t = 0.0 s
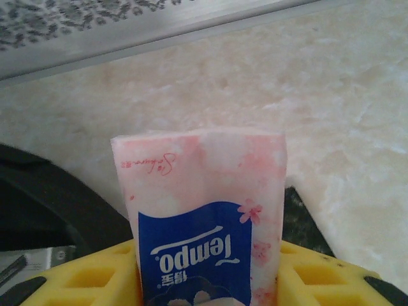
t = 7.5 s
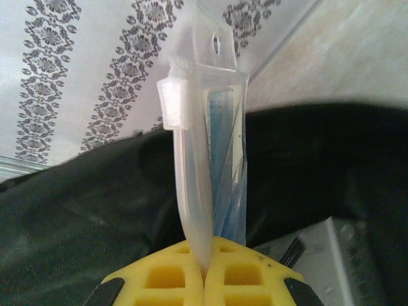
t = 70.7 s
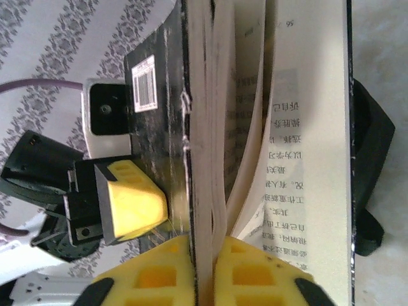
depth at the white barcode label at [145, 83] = 14 cm
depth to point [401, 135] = 31 cm
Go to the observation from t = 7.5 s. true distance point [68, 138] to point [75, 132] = 3 cm
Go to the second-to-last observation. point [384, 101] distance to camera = 26 cm
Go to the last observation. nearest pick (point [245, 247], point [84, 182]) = Point [245, 247]
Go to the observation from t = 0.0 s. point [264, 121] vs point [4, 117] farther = Point [4, 117]
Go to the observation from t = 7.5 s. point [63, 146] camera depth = 62 cm
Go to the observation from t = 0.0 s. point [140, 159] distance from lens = 7 cm
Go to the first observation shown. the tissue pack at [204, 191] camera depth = 7 cm
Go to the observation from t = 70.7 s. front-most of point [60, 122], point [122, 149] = Point [122, 149]
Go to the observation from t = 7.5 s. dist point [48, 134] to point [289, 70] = 54 cm
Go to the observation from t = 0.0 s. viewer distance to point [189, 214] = 7 cm
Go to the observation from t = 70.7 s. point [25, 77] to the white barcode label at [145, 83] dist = 68 cm
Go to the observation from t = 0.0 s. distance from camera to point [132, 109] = 37 cm
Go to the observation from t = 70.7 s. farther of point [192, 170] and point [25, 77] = Point [25, 77]
